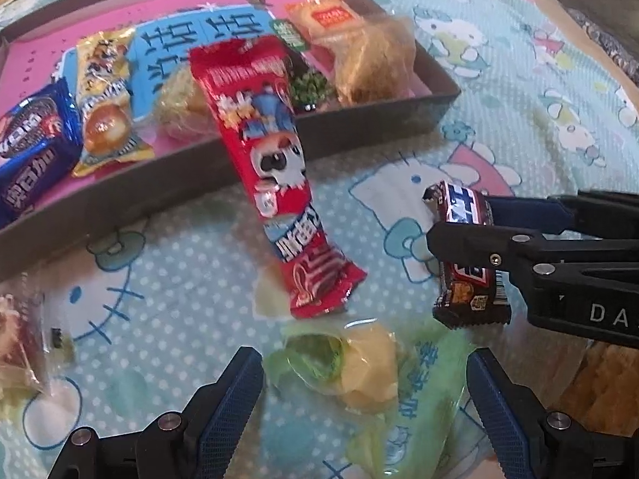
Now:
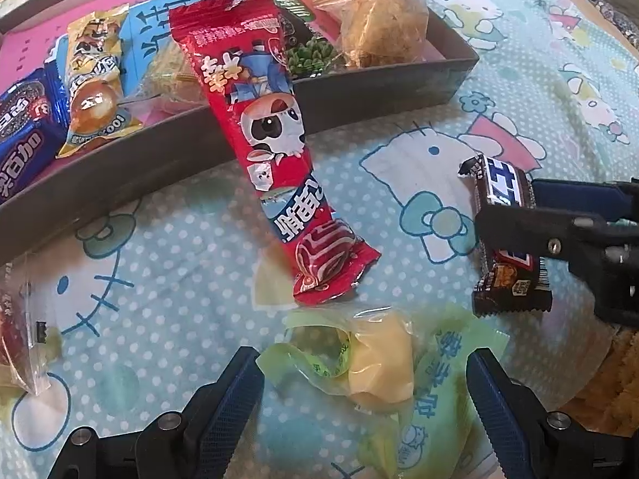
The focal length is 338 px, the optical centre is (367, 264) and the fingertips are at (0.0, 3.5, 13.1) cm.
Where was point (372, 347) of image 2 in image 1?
[361, 351]
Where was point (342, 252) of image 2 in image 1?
[333, 271]
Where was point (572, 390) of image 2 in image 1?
[544, 399]
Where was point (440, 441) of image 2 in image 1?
[422, 440]
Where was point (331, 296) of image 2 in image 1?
[323, 310]
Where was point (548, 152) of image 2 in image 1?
[523, 178]
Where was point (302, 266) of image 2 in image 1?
[298, 283]
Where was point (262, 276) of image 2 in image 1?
[262, 291]
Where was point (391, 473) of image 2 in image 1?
[378, 470]
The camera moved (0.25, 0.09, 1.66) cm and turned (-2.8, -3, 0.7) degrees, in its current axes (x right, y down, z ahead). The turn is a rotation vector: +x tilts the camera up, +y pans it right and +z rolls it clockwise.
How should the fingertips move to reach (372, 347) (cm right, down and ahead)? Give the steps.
Match in image 1: (361, 351)
Lens distortion: too large to triangulate
Depth by eye ≈ 10.1 cm
Right of the camera = (x - centre x) × depth / focal length = (372 - 367) × 10.1 / 338 = 0.1 cm
Down from the camera = (y - centre y) × depth / focal length = (347 - 264) × 10.1 / 338 = 2.5 cm
Offset = (right, down, depth) - fingertips = (0.1, 2.5, 10.1) - (0.0, 3.5, 13.1) = (0.1, -1.0, -3.0) cm
Would the fingertips close on that exact spot? maybe
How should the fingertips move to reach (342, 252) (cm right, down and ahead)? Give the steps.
Match in image 1: (333, 271)
Lens distortion: small
Without the rotation = (333, 271) rotated by (2.8, 3, -0.7) degrees = (351, 255)
Disparity in x = 351 - 342 = 9 px, too small to triangulate
Depth by eye ≈ 12.2 cm
Right of the camera = (x - centre x) × depth / focal length = (342 - 367) × 12.2 / 338 = -0.9 cm
Down from the camera = (y - centre y) × depth / focal length = (252 - 264) × 12.2 / 338 = -0.4 cm
Offset = (right, down, depth) - fingertips = (-0.9, -0.4, 12.2) - (0.0, 3.5, 13.1) = (-0.9, -3.9, -0.9) cm
Would the fingertips close on that exact spot? no
